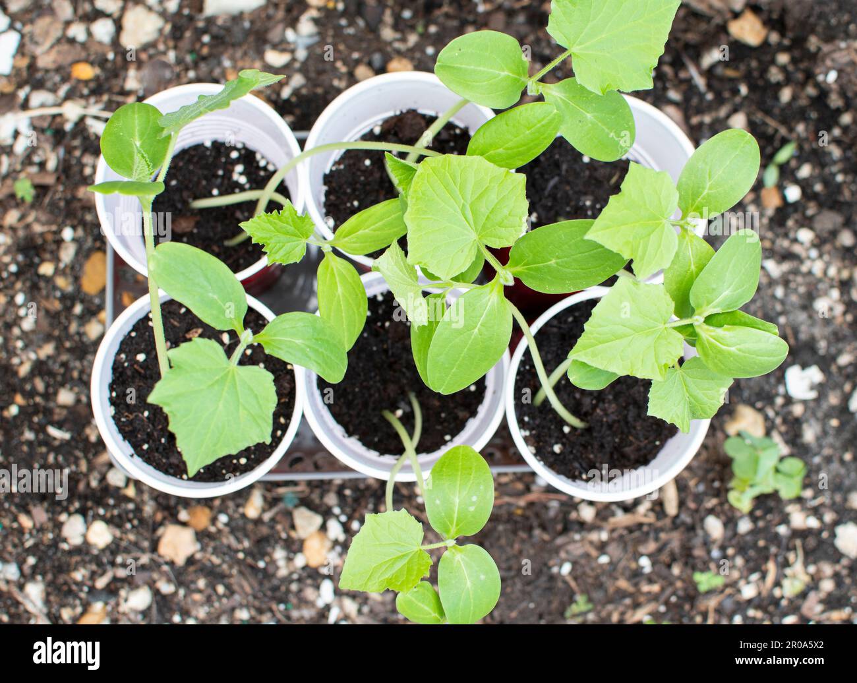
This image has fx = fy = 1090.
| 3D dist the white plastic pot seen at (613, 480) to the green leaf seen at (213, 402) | 7.3 inches. |
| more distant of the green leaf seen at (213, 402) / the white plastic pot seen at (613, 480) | The white plastic pot. |
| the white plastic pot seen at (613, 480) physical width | 3.2 inches. |
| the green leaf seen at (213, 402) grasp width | 1.6 inches. |
